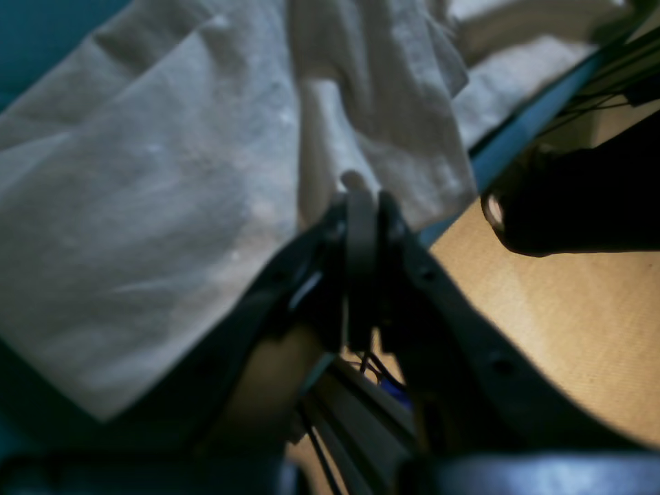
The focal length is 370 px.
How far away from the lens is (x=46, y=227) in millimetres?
160

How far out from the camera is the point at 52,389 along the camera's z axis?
0.164 meters

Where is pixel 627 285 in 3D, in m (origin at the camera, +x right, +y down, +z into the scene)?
(1.040, 0.133, 1.212)

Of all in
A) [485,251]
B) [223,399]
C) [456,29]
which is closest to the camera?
[223,399]

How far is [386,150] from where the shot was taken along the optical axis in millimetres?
188

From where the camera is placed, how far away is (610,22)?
23.5 centimetres

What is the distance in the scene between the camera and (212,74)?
7.04 inches

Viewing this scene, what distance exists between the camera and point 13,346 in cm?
15.5

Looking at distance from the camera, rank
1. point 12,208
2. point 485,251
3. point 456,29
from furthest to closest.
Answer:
point 485,251, point 456,29, point 12,208

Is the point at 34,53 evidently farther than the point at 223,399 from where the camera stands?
Yes

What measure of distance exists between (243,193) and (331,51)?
0.081 metres

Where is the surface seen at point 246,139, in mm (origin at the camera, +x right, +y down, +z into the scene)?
(-39, -51, 181)

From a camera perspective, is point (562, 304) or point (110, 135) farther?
point (562, 304)

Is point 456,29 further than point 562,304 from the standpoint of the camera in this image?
No

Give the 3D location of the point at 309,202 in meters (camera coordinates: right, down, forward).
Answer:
(-0.010, -0.022, 0.186)

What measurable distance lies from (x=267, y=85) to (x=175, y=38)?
4.4cm

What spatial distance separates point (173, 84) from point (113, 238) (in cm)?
7.3

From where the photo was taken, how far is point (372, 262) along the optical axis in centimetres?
10.1

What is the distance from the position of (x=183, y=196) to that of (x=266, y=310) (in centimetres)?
11.8

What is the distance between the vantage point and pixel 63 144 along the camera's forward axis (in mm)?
162

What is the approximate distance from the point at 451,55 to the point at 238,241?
14.3cm

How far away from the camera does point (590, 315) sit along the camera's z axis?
116.7cm

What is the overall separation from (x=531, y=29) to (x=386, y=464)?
0.272 m
